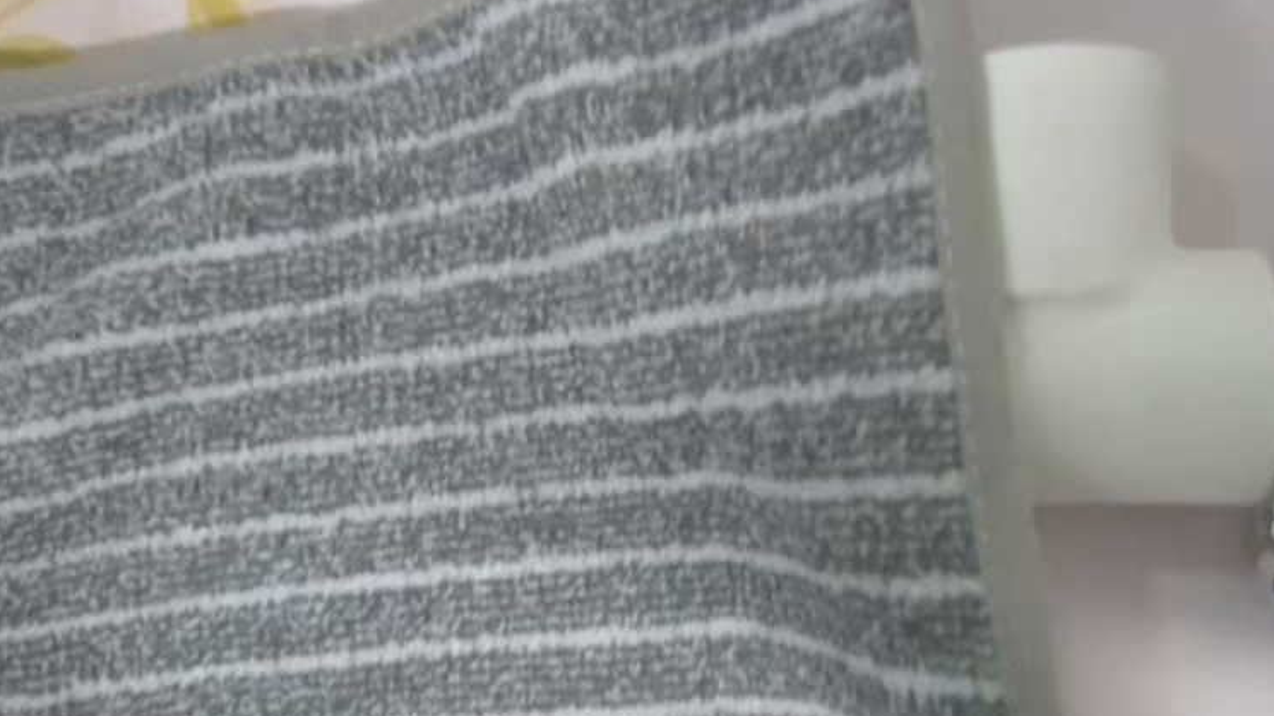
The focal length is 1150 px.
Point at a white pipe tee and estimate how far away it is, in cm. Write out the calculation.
Pixel: (1113, 281)
Edge pixels: (1007, 283), (1270, 265)
Size in the image = sqrt((1270 - 1007)^2 + (283 - 265)^2) = 264 px
Physical size: about 3.7 cm
Distance from the camera = focal length * physical size / size in the image = 1150 * 3.7 / 264 = 16.1 cm
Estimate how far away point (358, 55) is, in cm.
21.4
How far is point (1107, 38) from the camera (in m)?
0.19
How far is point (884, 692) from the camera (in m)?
0.18
